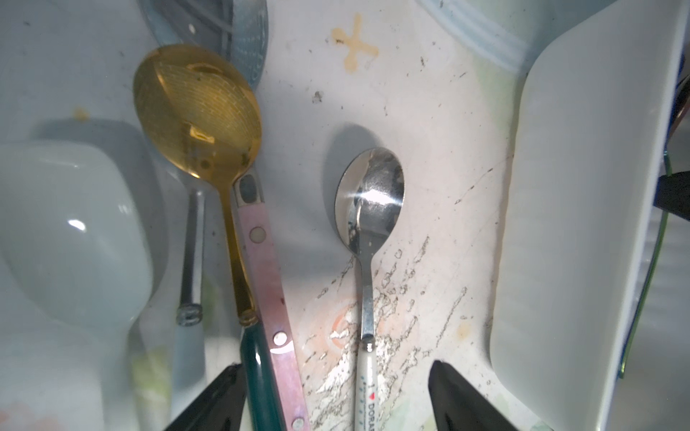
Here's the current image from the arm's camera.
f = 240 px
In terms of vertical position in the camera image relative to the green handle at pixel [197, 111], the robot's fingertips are further down.
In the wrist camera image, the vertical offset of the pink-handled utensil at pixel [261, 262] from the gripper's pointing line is 3.0 centimeters up.
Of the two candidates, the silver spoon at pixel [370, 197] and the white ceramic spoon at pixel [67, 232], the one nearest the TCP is the silver spoon.
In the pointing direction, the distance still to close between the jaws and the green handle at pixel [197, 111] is 2.8 centimeters.
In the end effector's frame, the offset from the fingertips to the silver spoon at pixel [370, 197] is 1.4 centimeters right, 5.1 centimeters up and 3.7 centimeters forward.
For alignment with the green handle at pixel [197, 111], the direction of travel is left.
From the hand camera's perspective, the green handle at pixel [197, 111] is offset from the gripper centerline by 8.4 centimeters up.
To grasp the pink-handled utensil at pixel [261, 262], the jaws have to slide left.
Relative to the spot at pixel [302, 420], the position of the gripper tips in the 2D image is higher.
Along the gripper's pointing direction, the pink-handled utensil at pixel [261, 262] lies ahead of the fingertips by 2.3 centimeters.
